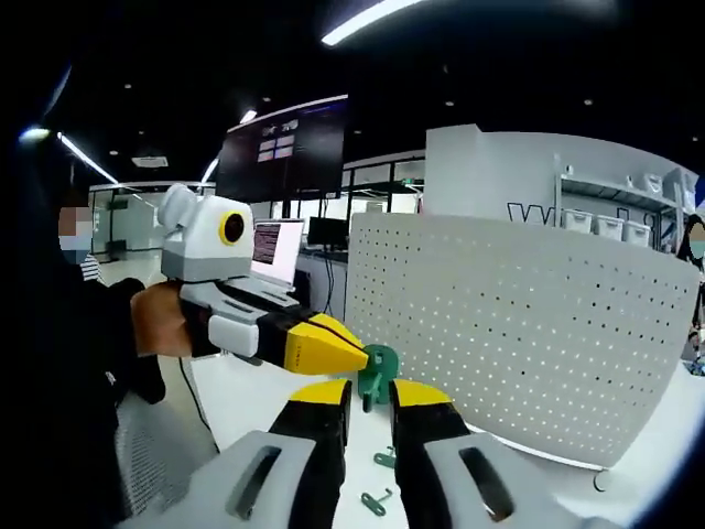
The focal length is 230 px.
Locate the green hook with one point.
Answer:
[378, 368]

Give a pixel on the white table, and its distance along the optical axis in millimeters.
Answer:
(242, 386), 405 millimeters

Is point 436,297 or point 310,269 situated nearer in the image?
point 436,297

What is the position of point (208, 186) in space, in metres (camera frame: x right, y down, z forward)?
(-3.867, -2.064, 4.554)

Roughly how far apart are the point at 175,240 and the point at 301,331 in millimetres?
110

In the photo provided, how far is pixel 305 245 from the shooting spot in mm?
3477

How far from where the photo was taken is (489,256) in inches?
12.35

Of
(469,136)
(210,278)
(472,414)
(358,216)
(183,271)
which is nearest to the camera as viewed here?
(183,271)

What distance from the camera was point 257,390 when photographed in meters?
0.40

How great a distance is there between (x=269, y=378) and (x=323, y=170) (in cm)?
57.5

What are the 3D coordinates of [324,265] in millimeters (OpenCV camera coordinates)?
(-475, -60, 2704)

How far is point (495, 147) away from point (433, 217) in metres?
2.75

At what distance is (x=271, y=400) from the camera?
38.3 centimetres

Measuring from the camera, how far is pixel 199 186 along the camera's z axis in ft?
14.68

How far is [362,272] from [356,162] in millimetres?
4494

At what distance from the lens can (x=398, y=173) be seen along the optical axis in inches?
152.68

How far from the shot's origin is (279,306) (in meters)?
0.16

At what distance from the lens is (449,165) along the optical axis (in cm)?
259.1

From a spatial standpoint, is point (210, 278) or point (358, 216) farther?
point (358, 216)
